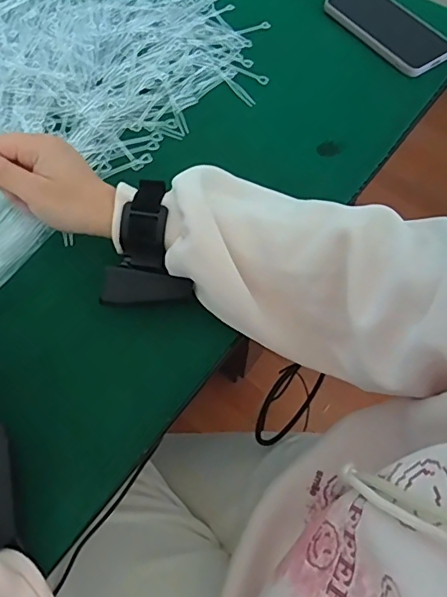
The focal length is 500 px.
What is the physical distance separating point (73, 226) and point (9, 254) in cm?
6.0

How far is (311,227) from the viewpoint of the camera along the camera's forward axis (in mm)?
387

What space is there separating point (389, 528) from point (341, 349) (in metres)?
0.121

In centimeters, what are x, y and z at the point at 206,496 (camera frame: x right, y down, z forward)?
(-1.8, 20.3, 56.2)

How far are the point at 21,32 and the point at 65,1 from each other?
75 millimetres

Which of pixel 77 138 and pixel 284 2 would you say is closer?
pixel 77 138

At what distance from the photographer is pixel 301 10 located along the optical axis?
0.594 meters

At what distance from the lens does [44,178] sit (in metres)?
0.367

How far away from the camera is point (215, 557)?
0.529m

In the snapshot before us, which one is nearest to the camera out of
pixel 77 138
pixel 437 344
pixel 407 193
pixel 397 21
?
pixel 437 344

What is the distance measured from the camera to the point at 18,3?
1.884ft

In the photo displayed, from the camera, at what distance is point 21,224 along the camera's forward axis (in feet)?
1.318

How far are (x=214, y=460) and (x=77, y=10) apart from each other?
544 mm

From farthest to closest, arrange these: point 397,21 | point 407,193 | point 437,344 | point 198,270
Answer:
1. point 407,193
2. point 397,21
3. point 198,270
4. point 437,344

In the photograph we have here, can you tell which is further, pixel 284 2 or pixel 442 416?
pixel 284 2

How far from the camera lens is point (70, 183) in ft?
1.219

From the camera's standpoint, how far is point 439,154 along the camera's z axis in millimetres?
1486

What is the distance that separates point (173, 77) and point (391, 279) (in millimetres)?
337

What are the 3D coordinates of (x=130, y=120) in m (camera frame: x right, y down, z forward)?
(-0.097, -0.185, 0.506)

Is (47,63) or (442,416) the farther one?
(47,63)

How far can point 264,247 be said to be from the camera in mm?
390

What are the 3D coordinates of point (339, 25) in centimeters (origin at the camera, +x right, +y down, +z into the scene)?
(14.2, -33.4, 58.1)
